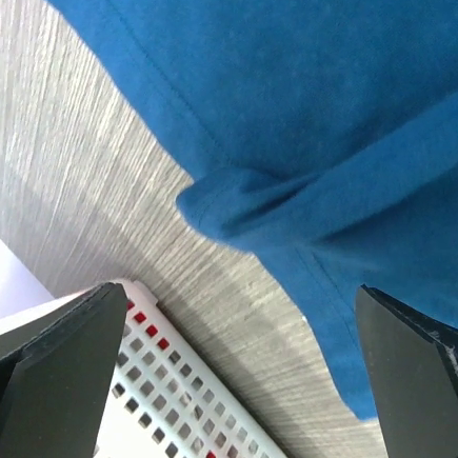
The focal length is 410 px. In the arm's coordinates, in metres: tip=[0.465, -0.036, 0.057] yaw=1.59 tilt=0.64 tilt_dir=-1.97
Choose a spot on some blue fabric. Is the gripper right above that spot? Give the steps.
Blue fabric: at (364, 164)
Where the gripper would land: (288, 244)
Offset right in the image ≈ 0.030 m
Offset up in the image ≈ 0.049 m
Image right, in the arm's axes = (cos(yaw), sin(yaw)) = (cos(1.59), sin(1.59)) = (-0.019, 1.000)
Image up, in the arm's axes = (-sin(yaw), cos(yaw)) = (-1.000, -0.019)
Move = offset right * image right + offset up * image up = 0.030 * (-0.019, 1.000) + 0.049 * (-1.000, -0.019) = (-0.050, 0.029) m
Target = tip + move = (0.465, -0.036) + (-0.050, 0.029) = (0.415, -0.007) m
Length of the move = sqrt((-0.050)^2 + 0.029^2) = 0.058 m
Lined up (within 0.02 m)? 0.058 >= 0.02, so no
